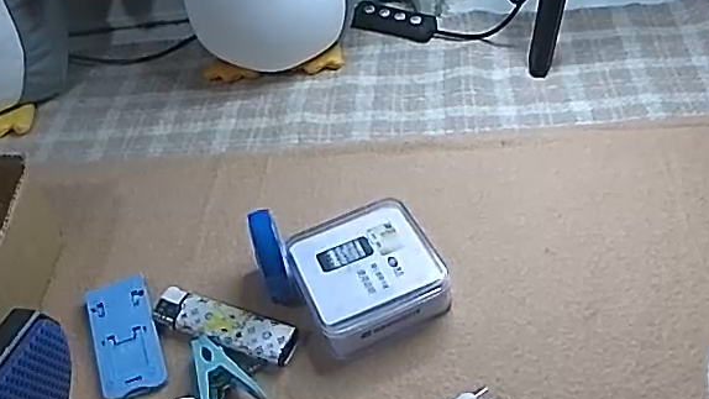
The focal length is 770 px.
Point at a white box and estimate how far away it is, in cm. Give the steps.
Location: (369, 274)
Edges: (307, 303), (431, 246)
Size in pixels = sqrt((431 - 307)^2 + (303 - 246)^2) = 136 px
True size ≈ 6.9 cm
Depth = focal length * true size / size in pixels = 770 * 6.9 / 136 = 39.1 cm
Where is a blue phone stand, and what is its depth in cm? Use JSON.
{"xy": [116, 337], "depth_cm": 38.2}
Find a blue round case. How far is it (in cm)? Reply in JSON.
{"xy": [271, 250], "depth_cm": 37.2}
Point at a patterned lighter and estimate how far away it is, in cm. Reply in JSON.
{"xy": [229, 324], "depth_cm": 37.7}
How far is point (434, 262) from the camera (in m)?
0.38
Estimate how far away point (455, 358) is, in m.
0.36
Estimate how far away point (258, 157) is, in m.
0.50
